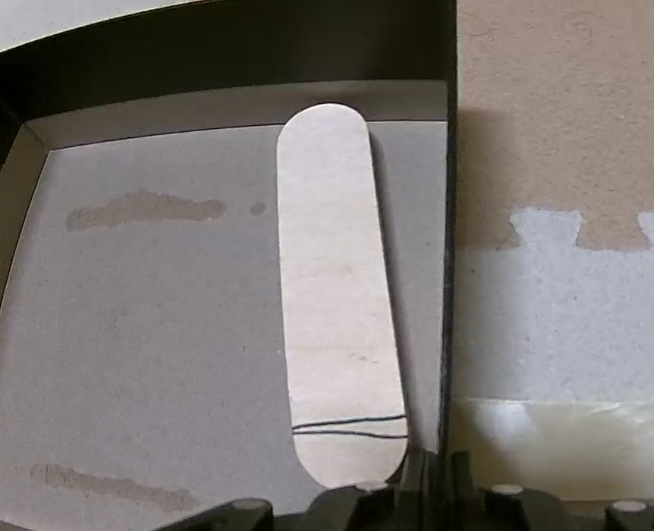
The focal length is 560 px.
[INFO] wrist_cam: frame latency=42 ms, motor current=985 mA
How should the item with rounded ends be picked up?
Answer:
Grip it gently by its long edges.
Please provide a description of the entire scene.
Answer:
A pale, flat wooden stick with rounded ends and two dark lines near its lower end lies in an open box with a grey interior and dark sides. Brownish marks are visible on the floor of the box, and a brown and grey cardboard-like surface lies to the right. Dark gripper parts appear along the bottom edge.
what is distance of the flat wooden stick at [335, 285] to the camera
I need it in m. Leave out the unit.
Answer:
0.175
what is distance of pixel [277, 339] to the camera
I need it in m. Leave out the unit.
Answer:
0.187
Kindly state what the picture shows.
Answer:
The picture shows a flat, light-coloured wooden stick lying inside an open, shallow box, with parts of a dark gripper at the bottom.
Looking at this photo, what's the depth of pixel [127, 216]? I need it in m. Leave out the unit.
Answer:
0.222
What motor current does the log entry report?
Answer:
The log entry reports a motor current of 985 mA.
